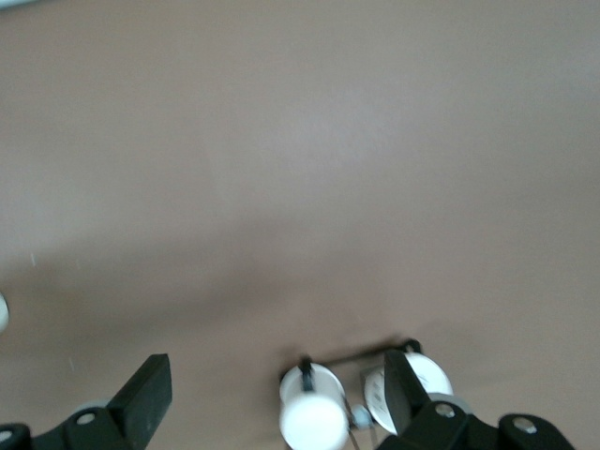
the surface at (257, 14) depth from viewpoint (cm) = 54
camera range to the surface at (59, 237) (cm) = 58
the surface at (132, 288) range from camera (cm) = 60
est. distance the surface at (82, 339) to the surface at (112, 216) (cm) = 22
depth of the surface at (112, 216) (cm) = 58
